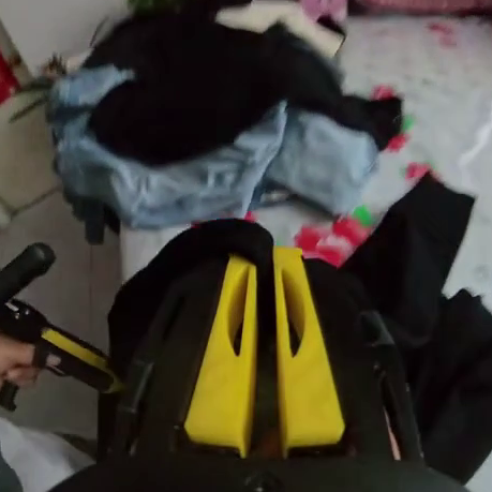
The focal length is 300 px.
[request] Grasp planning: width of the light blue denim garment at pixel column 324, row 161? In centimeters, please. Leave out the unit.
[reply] 19.1
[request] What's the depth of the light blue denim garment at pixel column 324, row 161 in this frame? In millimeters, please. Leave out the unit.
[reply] 583
